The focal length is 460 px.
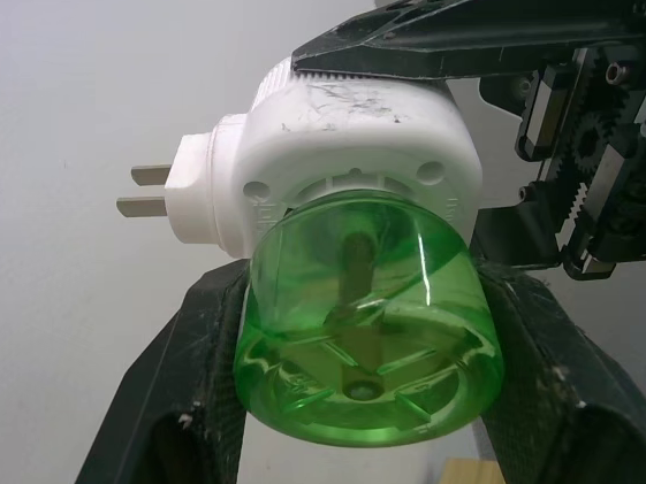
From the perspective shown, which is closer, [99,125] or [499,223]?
[499,223]

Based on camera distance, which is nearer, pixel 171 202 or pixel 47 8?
pixel 171 202

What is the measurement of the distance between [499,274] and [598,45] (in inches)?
2.04

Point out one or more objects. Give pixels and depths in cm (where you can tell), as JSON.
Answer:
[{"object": "prongs", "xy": [144, 207]}, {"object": "green liquid bottle", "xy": [365, 320], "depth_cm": 6.3}]

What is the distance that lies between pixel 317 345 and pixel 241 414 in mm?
20

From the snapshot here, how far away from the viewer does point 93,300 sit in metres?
0.210

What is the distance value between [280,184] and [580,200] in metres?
0.078

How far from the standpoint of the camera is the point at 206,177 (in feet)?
0.299

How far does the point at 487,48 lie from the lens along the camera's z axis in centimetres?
8.6

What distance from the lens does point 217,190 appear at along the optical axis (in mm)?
90

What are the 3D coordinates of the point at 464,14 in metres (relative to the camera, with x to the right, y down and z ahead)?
(0.027, -0.043, 0.085)

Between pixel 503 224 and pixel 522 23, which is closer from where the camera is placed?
pixel 522 23

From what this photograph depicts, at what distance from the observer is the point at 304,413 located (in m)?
0.072

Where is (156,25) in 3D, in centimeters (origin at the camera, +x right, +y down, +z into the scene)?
(-10.3, -13.3, 27.3)

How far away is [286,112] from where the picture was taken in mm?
86

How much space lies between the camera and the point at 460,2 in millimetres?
84

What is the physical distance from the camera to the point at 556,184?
0.123m

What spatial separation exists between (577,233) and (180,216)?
0.310 ft
